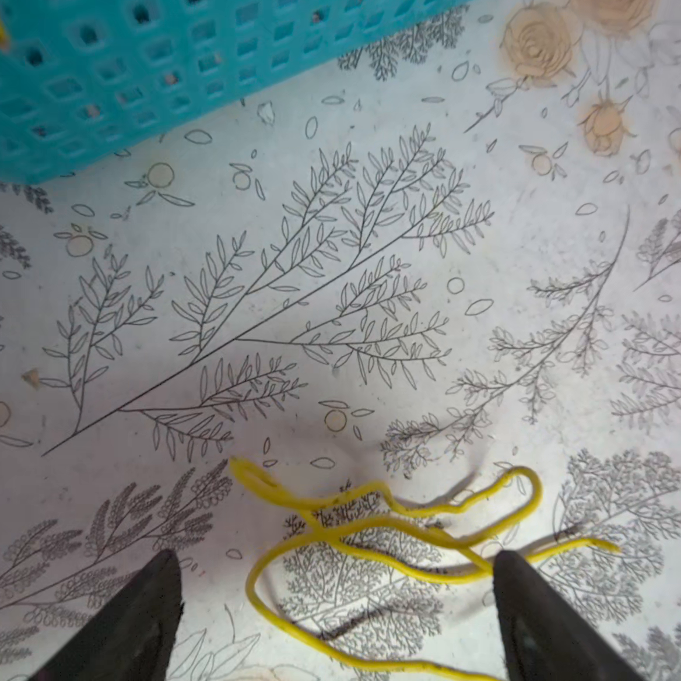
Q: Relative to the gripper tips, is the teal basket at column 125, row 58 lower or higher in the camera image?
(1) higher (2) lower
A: 1
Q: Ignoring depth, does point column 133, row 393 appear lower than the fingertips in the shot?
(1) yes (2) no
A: 2
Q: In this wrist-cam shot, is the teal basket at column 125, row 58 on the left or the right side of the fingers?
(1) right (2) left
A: 2
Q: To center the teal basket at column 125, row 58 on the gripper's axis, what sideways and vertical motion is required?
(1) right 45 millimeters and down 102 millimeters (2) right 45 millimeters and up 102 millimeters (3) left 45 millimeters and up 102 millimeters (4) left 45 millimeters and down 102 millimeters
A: 3
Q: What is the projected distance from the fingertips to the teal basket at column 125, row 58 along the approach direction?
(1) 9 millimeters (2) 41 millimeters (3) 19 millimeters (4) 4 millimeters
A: 2
